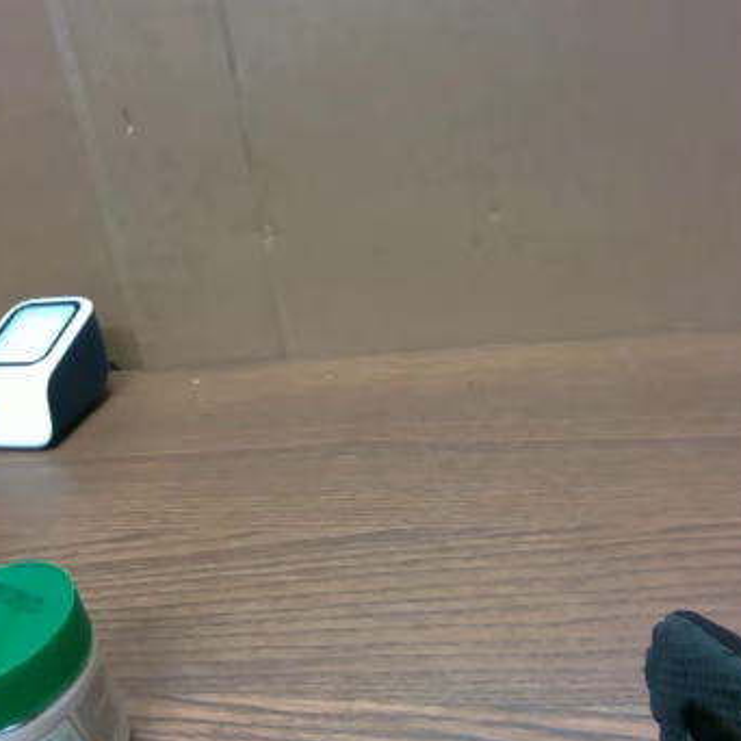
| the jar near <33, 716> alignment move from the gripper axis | 10 centimeters to the left and 14 centimeters down |
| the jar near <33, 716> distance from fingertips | 20 centimeters |
